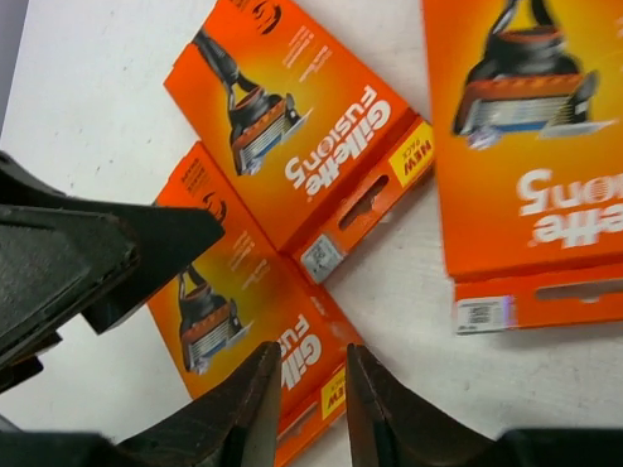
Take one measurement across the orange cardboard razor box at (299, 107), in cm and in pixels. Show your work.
Actual span ≈ 9.8 cm
Edge pixels: (230, 180), (351, 54)
Apparent span = √((351 - 230)² + (180 - 54)²) = 175 px
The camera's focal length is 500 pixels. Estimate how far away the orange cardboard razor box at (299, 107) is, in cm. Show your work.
Distance from the camera = focal length · actual span / apparent span = 500 · 9.8 / 175 = 28.0 cm
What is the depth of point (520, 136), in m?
0.20
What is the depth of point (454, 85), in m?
0.22
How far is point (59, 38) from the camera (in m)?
0.52
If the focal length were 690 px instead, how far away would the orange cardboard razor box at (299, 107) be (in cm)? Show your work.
Distance from the camera = focal length · actual span / apparent span = 690 · 9.8 / 175 = 38.6 cm
